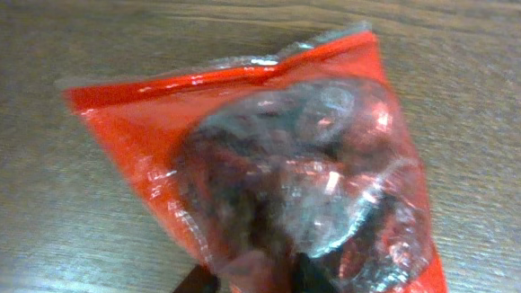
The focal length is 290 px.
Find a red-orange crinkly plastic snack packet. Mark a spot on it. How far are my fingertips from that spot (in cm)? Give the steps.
Where the fingertips would meet: at (253, 267), depth ≈ 9.5 cm
Red-orange crinkly plastic snack packet: at (258, 144), depth ≈ 9.7 cm
Forward = object depth − fingertip depth = 9.7 − 9.5 = 0.2 cm
Right of the fingertips ≈ 0.1 cm
Down from the fingertips ≈ -4.0 cm
Straight-line distance = √(forward² + right² + down²) = √(0.2² + 0.1² + (-4.0)²) = 4.0 cm
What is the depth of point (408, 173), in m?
0.106
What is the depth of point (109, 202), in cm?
13.8
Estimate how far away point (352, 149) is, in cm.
10.0
